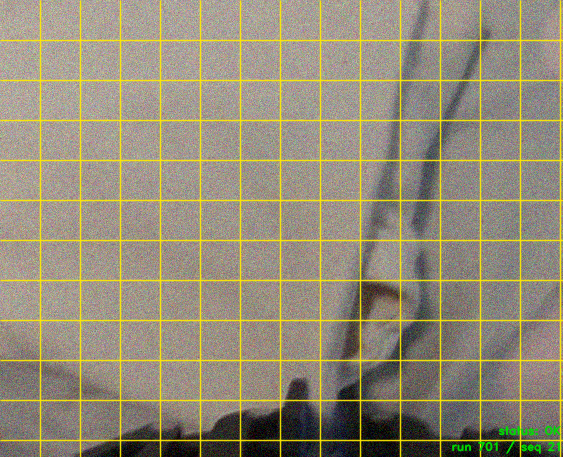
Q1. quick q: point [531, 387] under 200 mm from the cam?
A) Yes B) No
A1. A

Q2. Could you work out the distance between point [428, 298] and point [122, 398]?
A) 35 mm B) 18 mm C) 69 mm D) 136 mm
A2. D

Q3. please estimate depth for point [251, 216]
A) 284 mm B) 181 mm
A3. B

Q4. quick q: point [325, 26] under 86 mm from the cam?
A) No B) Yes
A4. A

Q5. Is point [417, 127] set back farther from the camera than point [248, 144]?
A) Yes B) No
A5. B

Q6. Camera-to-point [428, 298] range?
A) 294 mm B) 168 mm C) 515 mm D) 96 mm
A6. B

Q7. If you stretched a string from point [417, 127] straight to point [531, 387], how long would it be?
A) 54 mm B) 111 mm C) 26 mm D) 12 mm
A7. B

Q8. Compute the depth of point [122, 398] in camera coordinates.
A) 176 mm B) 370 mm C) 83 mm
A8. A

